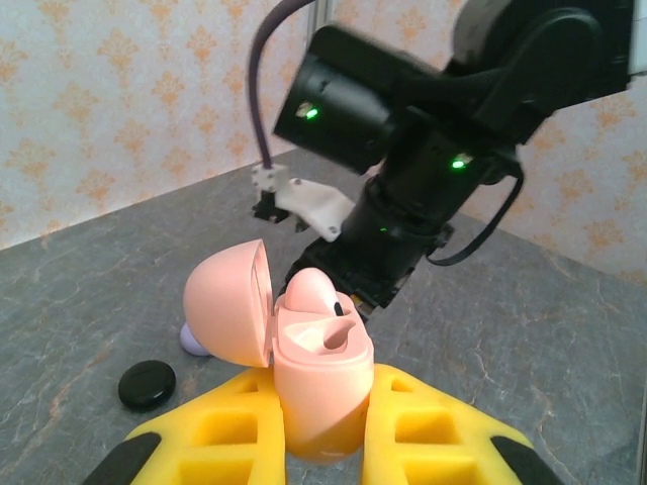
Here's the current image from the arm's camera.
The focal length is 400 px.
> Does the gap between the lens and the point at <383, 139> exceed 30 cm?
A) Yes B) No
B) No
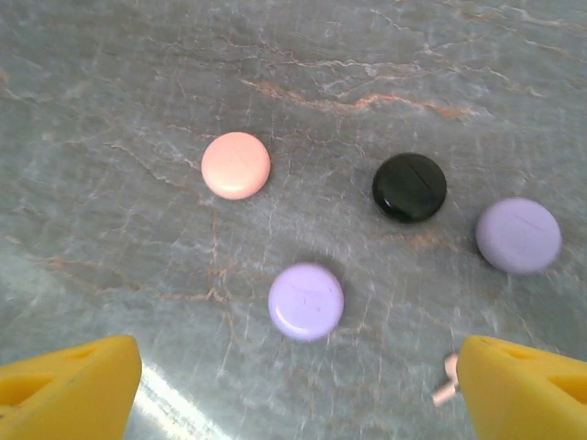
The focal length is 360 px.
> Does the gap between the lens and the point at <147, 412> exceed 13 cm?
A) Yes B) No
A) Yes
